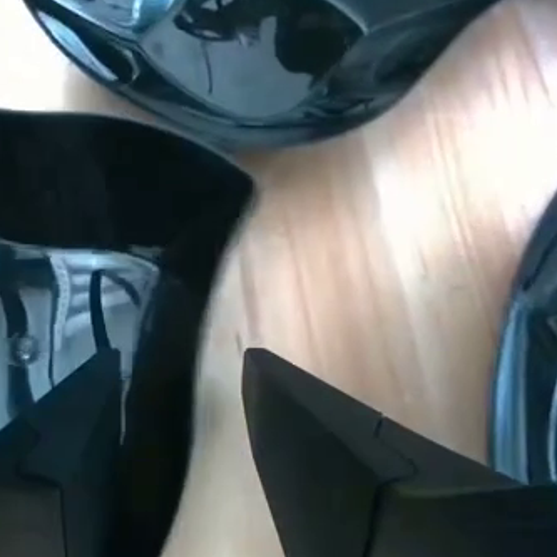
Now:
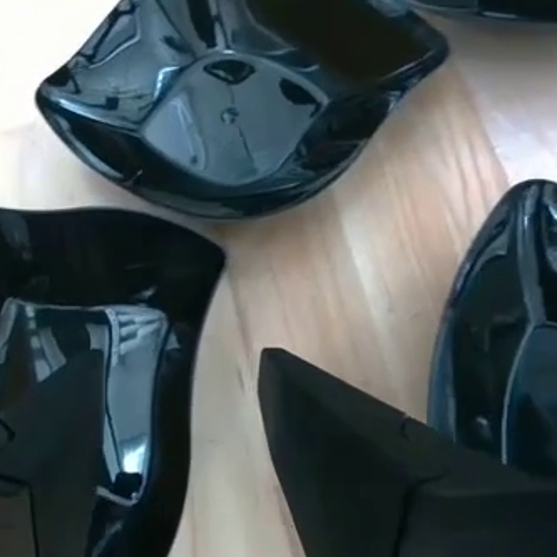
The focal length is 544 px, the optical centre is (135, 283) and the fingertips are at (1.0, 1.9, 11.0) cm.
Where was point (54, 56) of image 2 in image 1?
out of view
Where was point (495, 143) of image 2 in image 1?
[553, 92]
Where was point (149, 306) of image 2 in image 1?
[140, 254]
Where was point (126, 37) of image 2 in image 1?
out of view
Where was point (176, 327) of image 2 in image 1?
[169, 283]
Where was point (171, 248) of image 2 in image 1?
[180, 178]
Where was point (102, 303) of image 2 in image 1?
[81, 245]
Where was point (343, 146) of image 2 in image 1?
[385, 82]
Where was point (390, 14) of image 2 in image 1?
out of view
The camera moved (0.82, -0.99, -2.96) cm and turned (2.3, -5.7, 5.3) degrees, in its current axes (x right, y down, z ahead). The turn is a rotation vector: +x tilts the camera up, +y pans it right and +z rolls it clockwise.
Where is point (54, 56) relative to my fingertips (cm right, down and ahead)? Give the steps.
Same point in image 1: out of view, so can't triangulate
Depth by eye ≈ 20.3 cm
Right of the camera = (x - centre x) * depth / focal length = (54 - 135) * 20.3 / 544 = -3.0 cm
Down from the camera = (y - centre y) * depth / focal length = (56 - 283) * 20.3 / 544 = -8.5 cm
From the fingertips = (right, down, depth) - fingertips = (-3.0, -8.5, 20.3) - (1.0, 1.9, 11.0) = (-4.0, -10.4, 9.3) cm
Would the fingertips close on that exact spot? no
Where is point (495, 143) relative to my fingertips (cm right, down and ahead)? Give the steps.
Same point in image 1: (553, 92)
Lens distortion: small
Corrected for the turn = (553, 92) rotated by (-2.3, 5.7, -5.3) degrees = (618, 58)
Disparity in x = 618 - 495 = 123 px
Pixels from centre = 618 - 135 = 483 px
Depth = (focal length * move right - pixels from centre * move ahead) / disparity = (544 * 0.82 - 483 * (-2.96)) / 123 = (446.08 - (-1429.68)) / 123 = 1875.76 / 123 = 15.3 cm
Right of the camera ≈ 10.3 cm
Down from the camera ≈ -4.0 cm
From the fingertips = (right, down, depth) - fingertips = (10.3, -4.0, 15.3) - (1.0, 1.9, 11.0) = (9.3, -5.9, 4.3) cm
Would the fingertips close on that exact spot? no
